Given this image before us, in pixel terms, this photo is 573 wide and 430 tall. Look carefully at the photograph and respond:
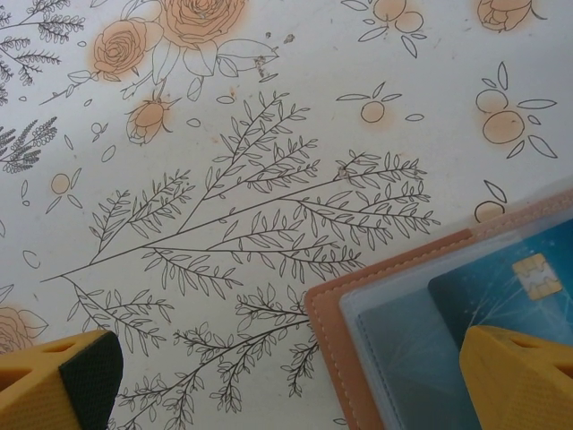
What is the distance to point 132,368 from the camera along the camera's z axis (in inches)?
5.19

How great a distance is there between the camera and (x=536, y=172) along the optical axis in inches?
4.44

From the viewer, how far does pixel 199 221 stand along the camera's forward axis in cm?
13.5

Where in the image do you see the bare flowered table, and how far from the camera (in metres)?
[269,107], 0.136 metres

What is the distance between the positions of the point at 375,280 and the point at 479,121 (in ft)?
0.21

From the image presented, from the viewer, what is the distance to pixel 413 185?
0.12 metres

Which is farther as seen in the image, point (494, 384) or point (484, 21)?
point (484, 21)

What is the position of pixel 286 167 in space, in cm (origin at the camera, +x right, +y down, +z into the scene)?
(0.2, -1.7, 13.1)

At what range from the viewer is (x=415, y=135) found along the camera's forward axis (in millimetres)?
123

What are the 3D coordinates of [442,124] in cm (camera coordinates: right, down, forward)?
(5.5, -3.1, 12.1)

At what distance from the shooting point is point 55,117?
6.19 inches

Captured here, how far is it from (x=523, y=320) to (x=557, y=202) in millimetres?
40

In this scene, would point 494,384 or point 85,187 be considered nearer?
point 494,384

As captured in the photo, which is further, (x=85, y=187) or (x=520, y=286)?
(x=85, y=187)

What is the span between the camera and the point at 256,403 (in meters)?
0.12

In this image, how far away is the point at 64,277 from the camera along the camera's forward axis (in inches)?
5.67

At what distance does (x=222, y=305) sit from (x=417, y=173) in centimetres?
8.3

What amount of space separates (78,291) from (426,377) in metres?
0.13
